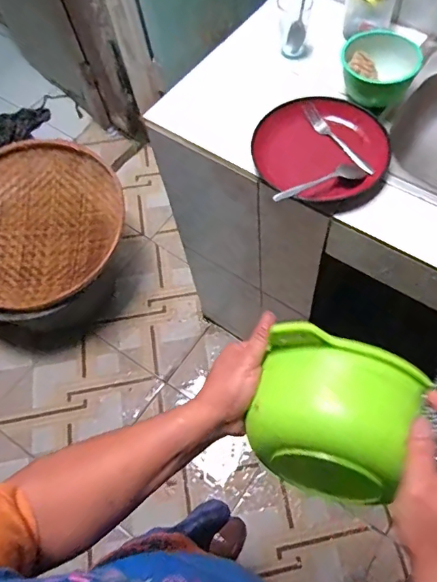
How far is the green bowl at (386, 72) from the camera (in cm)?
80.5
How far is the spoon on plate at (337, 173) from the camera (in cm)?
70.9
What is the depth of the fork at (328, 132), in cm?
76.8
